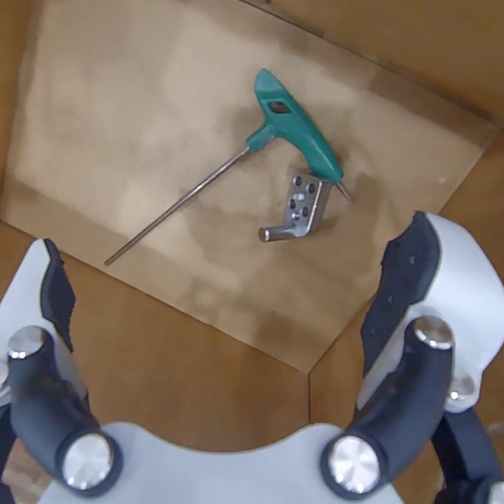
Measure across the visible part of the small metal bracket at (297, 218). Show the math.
Real size ≈ 4.6 cm
Edges: (283, 240), (322, 179)
Size in the image = √((322 - 283)² + (240 - 179)²) = 72 px
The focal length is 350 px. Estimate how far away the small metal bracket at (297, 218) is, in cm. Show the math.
Depth = focal length · real size / size in the image = 350 · 4.6 / 72 = 22.4 cm
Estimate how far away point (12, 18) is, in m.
0.202
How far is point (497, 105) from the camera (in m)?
0.150
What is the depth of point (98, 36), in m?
0.213
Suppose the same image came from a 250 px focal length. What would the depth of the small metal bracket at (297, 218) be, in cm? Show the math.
Depth = focal length · real size / size in the image = 250 · 4.6 / 72 = 16.0 cm
